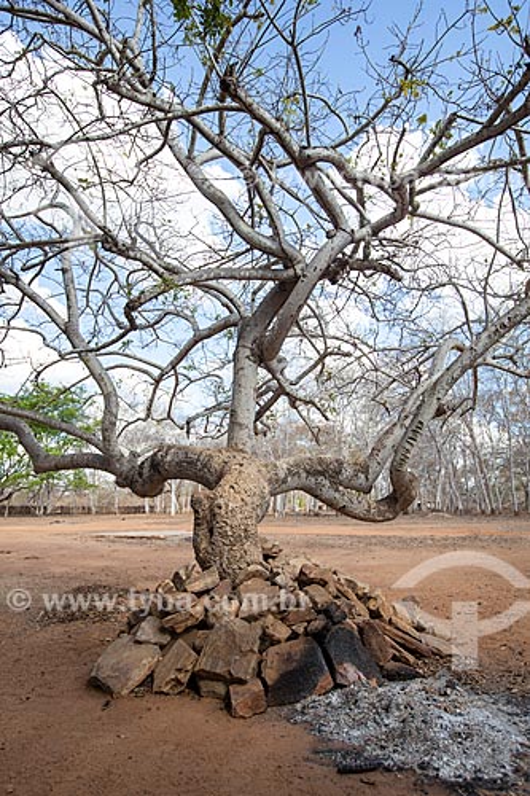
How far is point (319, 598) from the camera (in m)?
4.17
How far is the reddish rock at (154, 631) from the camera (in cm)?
390.6
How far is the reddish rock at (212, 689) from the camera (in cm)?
359.4
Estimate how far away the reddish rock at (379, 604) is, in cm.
444.1
